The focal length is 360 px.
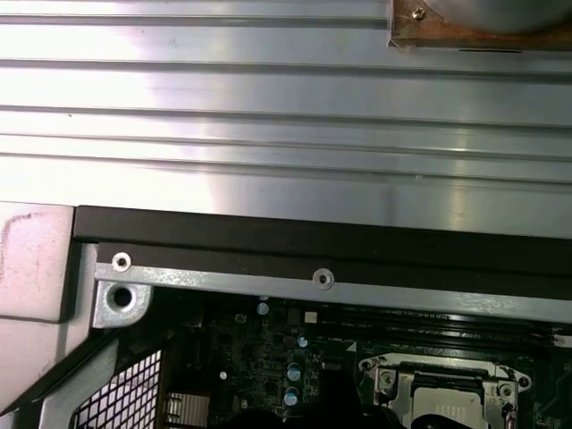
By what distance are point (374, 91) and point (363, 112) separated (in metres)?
0.02

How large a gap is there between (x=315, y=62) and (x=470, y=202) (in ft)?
0.48

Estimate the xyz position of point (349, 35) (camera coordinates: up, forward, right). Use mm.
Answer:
(132, 252, 45)

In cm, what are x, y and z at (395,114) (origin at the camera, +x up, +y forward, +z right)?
(7.3, 24.6, 7.6)

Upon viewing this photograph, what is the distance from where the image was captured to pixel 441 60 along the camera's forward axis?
0.810 ft

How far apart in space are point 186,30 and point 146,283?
235 mm

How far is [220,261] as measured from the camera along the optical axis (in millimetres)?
86

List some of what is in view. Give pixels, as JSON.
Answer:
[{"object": "dull silver square", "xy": [450, 413]}]

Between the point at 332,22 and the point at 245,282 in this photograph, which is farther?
the point at 332,22

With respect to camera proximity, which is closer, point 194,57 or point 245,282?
point 245,282

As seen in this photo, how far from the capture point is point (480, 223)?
0.24m

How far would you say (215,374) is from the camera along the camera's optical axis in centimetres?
22.4

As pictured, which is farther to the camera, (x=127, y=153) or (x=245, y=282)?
(x=127, y=153)

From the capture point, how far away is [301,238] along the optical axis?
0.08 m

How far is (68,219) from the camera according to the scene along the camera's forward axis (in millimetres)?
91

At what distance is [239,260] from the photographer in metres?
0.09

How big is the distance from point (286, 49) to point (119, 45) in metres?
0.13

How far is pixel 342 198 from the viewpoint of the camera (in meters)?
0.25
